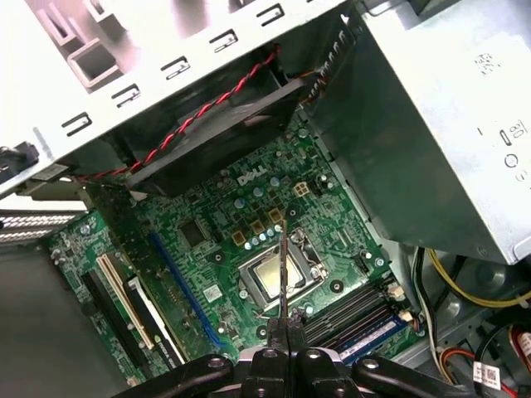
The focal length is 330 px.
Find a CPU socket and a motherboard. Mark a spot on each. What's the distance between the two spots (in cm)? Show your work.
CPU socket: at (260, 271), depth: about 27.9 cm
Motherboard: at (183, 267), depth: about 28.1 cm
Difference in the image plane: about 6.6 cm
Depth difference = 28.1 - 27.9 = 0.2 cm
Straight-line distance = sqrt(difference in the image plane^2 + depth difference^2) = sqrt(6.6^2 + 0.2^2) = 6.6 cm
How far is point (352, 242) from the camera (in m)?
0.29
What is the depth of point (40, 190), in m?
0.18
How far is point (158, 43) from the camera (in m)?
0.29
